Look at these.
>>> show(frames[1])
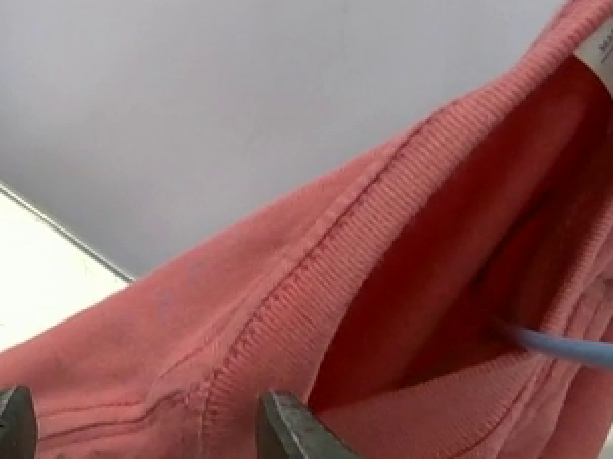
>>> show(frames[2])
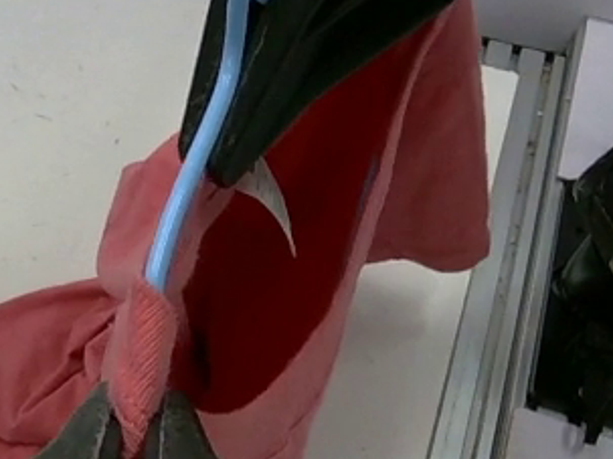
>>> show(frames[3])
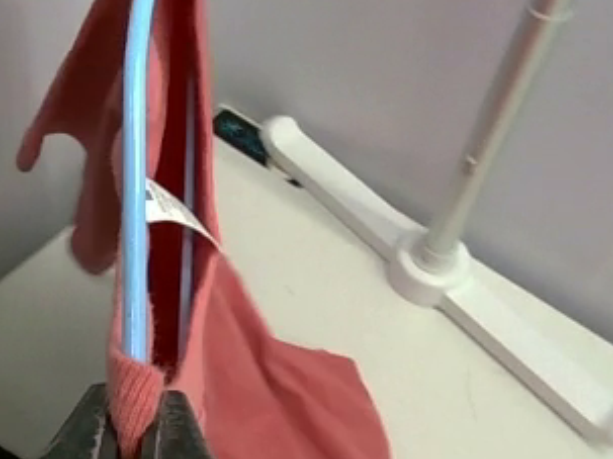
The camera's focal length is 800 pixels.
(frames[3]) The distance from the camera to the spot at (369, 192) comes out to 67.9 centimeters.
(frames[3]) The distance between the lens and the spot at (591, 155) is 58.4 centimeters.
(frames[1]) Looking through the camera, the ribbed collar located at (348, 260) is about 15.0 centimeters away.
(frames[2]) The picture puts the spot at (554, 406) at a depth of 57.2 centimeters.
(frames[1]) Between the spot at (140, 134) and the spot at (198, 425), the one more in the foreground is the spot at (198, 425).
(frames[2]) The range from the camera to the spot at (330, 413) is 54.7 centimeters.
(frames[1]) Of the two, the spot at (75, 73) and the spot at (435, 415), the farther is the spot at (75, 73).
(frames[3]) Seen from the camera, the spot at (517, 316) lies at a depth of 62.6 centimeters.
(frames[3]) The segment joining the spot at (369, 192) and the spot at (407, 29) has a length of 13.8 centimeters.
